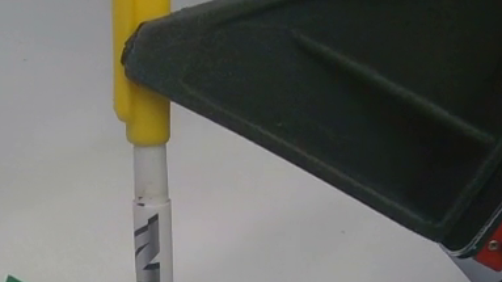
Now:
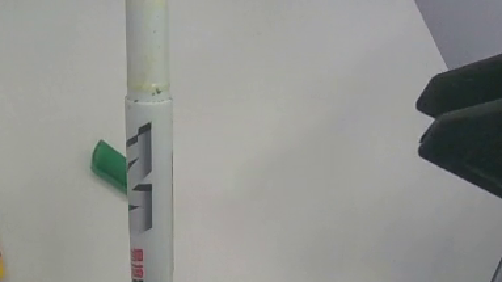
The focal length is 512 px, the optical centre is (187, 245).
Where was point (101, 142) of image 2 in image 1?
[9, 276]
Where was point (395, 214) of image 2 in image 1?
out of view
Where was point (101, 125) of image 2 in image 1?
[14, 264]
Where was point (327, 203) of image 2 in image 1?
out of view
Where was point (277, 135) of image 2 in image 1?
[184, 256]
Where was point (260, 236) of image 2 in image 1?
out of view
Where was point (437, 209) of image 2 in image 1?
out of view
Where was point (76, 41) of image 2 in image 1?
out of view
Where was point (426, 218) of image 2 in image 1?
out of view
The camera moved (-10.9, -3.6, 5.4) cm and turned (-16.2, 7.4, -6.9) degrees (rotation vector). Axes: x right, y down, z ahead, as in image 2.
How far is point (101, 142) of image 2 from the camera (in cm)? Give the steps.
Same point in image 1: (9, 276)
Lens distortion: small
With the camera's turn undone = (9, 276) rotated by (16.2, -7.4, 6.9) degrees = (-70, 99)
Shift in x = -70 - 101 = -171 px
Pixels from centre = -70 - 187 = -257 px
Depth = (focal length * move right - pixels from centre * move ahead) / shift = (512 * (-10.9) - (-257) * 5.4) / (-171) = (-5580.8 - (-1387.8)) / (-171) = -4193 / (-171) = 24.5 cm
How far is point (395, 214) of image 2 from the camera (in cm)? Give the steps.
Same point in image 1: out of view, so can't triangulate
Estimated depth ≈ 41.0 cm
